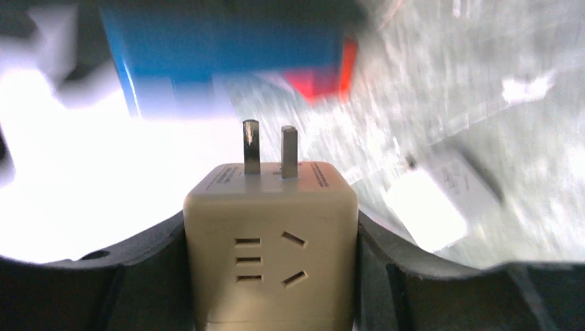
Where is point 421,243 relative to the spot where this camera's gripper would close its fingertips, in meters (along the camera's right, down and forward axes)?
(0.121, 0.050, 0.113)

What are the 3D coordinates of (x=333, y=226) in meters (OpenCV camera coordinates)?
(0.013, 0.018, 0.092)

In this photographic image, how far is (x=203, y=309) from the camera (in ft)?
0.318

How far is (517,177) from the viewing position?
229mm

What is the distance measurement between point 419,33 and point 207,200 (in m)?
0.258

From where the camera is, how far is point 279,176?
0.111 m

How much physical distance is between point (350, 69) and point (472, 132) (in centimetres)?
15.8

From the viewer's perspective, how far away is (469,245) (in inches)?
11.16

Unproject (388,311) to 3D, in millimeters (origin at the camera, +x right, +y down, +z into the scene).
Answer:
(23, 34, 70)

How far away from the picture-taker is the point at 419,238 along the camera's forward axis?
261 mm

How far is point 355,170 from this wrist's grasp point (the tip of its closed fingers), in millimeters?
271

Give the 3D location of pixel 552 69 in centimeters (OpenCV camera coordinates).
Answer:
(17.0, -6.4, 19.2)

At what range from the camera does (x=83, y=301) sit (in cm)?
5.2

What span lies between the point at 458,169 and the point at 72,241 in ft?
2.146

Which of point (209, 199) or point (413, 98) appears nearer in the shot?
point (209, 199)

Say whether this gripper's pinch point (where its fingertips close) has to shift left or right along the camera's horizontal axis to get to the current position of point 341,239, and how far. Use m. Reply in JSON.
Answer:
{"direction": "right", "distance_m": 0.021}

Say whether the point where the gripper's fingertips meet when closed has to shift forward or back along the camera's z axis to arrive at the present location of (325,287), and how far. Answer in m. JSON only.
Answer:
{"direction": "back", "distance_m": 0.054}

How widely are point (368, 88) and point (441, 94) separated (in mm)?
92

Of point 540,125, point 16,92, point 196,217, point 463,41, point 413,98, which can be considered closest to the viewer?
point 196,217

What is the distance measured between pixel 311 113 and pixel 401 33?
19.8cm

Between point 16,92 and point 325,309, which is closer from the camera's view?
point 325,309

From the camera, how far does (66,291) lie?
48mm

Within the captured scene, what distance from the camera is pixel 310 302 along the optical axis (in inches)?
3.81

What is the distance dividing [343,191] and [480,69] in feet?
0.676

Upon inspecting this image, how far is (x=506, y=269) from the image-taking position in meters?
0.038

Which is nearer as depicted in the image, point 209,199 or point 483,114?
point 209,199

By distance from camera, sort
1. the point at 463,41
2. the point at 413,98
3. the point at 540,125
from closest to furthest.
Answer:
1. the point at 540,125
2. the point at 463,41
3. the point at 413,98
